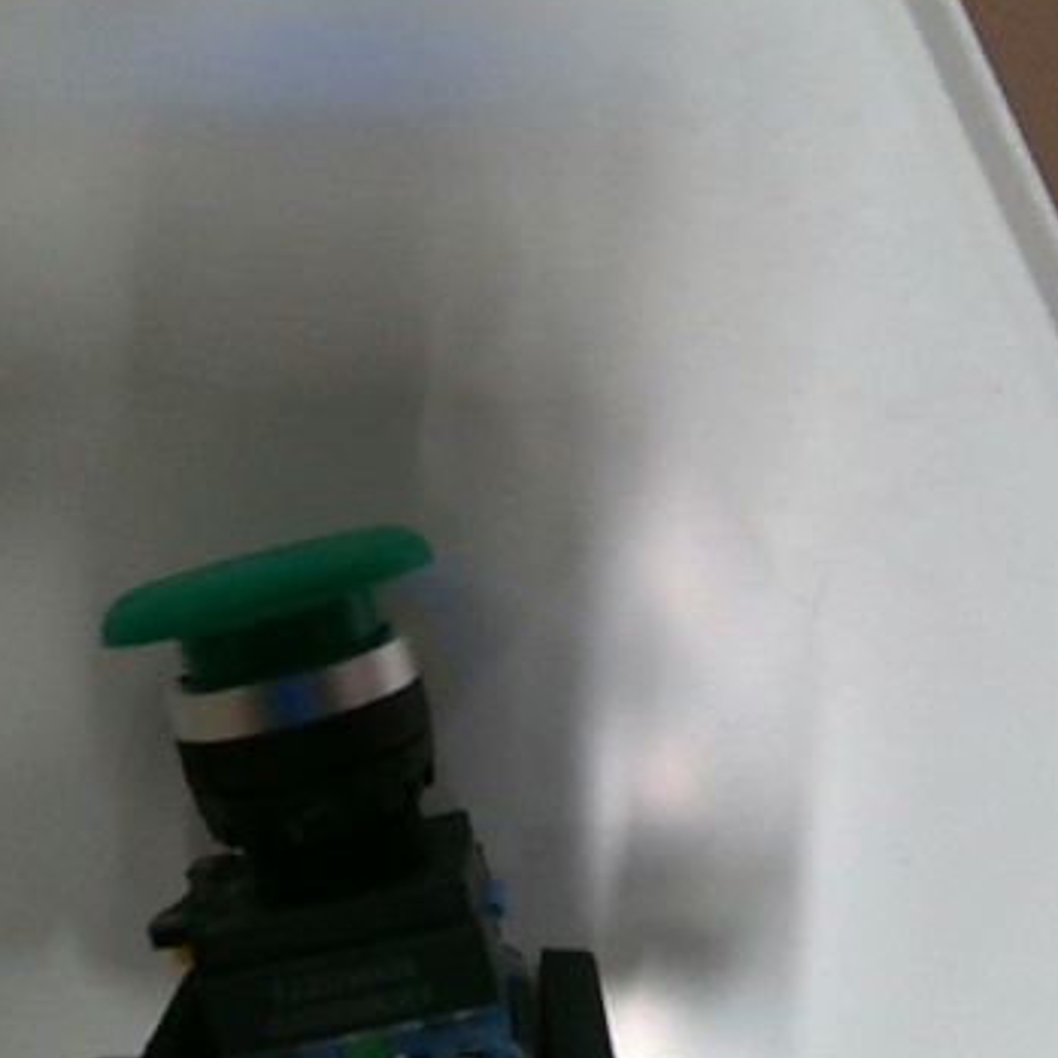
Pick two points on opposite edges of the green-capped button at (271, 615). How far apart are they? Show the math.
Actual size ≈ 1.5 cm
Endpoints: (257, 552), (286, 675)
Apparent size = √((286 - 257)² + (675 - 552)²) = 126 px
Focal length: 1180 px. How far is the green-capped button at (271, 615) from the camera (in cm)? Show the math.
Depth = focal length · actual size / apparent size = 1180 · 1.5 / 126 = 14.0 cm
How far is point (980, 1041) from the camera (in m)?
0.174
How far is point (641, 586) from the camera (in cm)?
17.0
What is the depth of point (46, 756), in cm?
17.1
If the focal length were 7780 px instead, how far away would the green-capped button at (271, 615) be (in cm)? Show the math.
Depth = focal length · actual size / apparent size = 7780 · 1.5 / 126 = 92.6 cm
